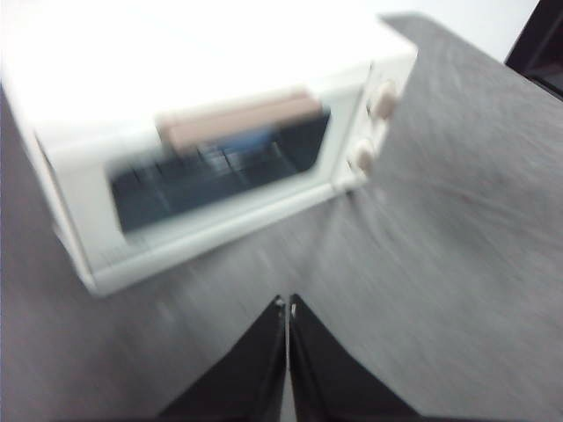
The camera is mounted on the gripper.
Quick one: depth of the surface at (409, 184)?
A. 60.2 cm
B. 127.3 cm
A.
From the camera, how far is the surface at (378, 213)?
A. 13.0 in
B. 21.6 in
B.
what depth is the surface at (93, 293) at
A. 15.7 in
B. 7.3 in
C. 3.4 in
A.
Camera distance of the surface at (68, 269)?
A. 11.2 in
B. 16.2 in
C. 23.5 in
B.
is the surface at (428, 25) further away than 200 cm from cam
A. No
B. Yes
A.
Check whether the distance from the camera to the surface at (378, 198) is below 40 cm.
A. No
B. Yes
A.
